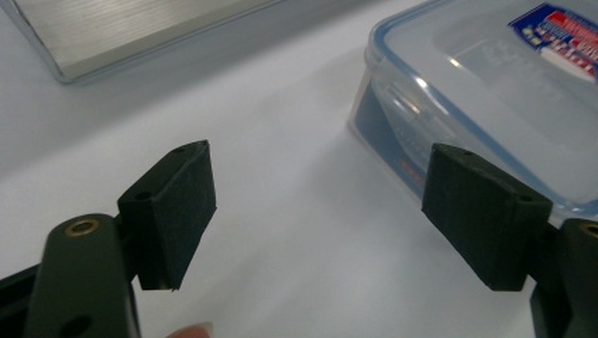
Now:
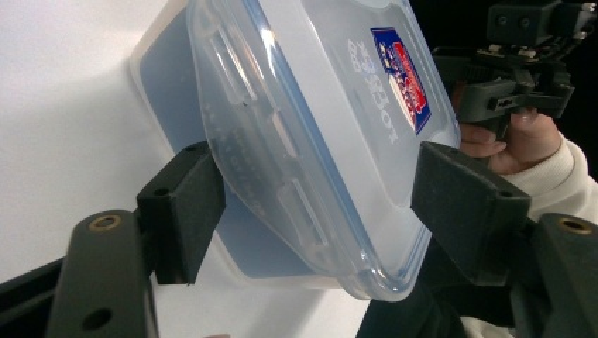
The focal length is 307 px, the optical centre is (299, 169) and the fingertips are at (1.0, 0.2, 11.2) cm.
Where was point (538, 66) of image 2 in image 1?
out of view
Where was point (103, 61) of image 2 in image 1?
[336, 127]
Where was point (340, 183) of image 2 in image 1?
[491, 142]
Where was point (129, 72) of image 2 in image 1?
[350, 127]
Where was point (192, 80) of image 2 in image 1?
[384, 118]
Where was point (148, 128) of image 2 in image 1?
[369, 156]
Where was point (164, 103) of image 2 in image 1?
[373, 137]
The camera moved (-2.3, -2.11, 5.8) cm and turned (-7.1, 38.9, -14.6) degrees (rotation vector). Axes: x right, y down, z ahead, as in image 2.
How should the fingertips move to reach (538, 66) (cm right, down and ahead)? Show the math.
Match in image 1: out of view, so can't triangulate
Depth by eye ≈ 23.1 cm
Right of the camera ≈ 18.2 cm
Down from the camera ≈ -7.8 cm
Offset = (right, down, depth) - fingertips = (18.2, -7.8, 23.1) - (1.0, 0.2, 11.2) = (17.2, -8.0, 11.9) cm
Between the fingers? no
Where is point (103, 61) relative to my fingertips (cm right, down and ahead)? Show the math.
Match in image 1: (336, 127)
Lens distortion: small, but the point shifts too little to triangulate reliably
Depth by eye ≈ 11.3 cm
Right of the camera = (x - centre x) × depth / focal length = (103 - 299) × 11.3 / 307 = -7.2 cm
Down from the camera = (y - centre y) × depth / focal length = (61 - 169) × 11.3 / 307 = -4.0 cm
Offset = (right, down, depth) - fingertips = (-7.2, -4.0, 11.3) - (1.0, 0.2, 11.2) = (-8.2, -4.2, 0.1) cm
Between the fingers? no
